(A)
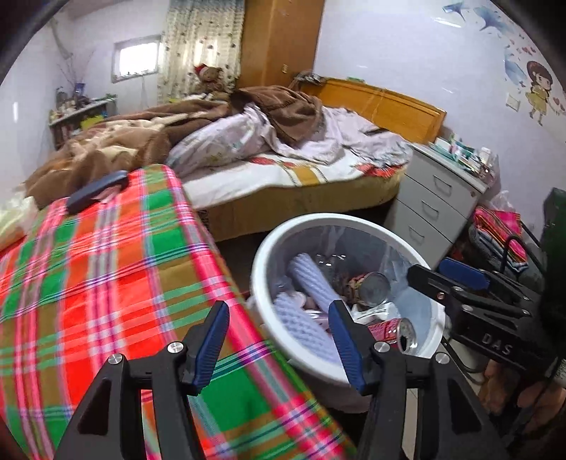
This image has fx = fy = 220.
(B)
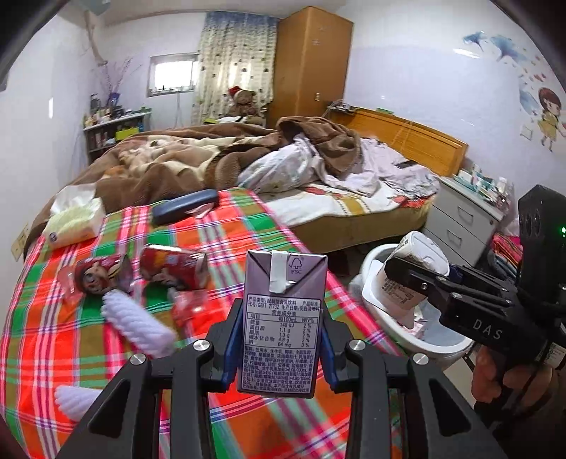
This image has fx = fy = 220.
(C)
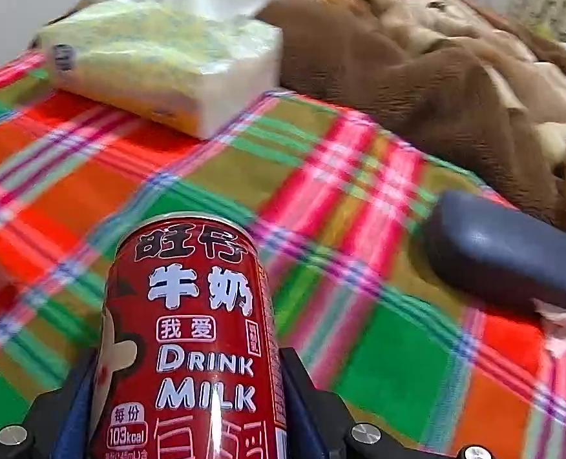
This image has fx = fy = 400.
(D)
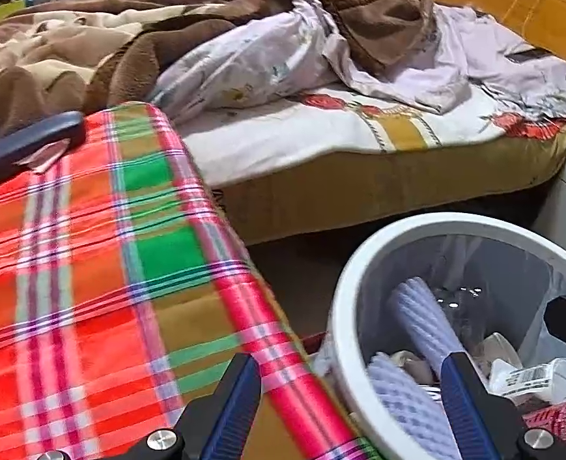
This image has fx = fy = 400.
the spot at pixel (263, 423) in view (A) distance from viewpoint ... 121 millimeters
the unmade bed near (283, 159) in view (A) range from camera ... 774 millimeters
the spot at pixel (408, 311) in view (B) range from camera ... 154 millimeters
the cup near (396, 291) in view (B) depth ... 156 millimeters
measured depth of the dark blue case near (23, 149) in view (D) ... 329 millimeters
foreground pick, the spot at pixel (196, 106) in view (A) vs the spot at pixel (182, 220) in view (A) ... the spot at pixel (182, 220) in view (A)
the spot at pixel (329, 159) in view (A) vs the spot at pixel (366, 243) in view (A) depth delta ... 490 millimeters
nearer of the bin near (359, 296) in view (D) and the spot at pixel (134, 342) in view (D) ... the spot at pixel (134, 342) in view (D)
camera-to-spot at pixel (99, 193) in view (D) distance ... 311 millimeters
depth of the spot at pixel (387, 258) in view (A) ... 306 millimeters
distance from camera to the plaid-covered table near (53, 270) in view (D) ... 246 millimeters
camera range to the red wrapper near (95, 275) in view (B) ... 195 millimeters
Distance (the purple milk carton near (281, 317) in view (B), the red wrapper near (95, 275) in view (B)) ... 250 millimeters
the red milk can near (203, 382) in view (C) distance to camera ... 78 millimeters
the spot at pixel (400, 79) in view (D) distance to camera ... 853 millimeters
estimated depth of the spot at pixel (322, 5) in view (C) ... 416 millimeters
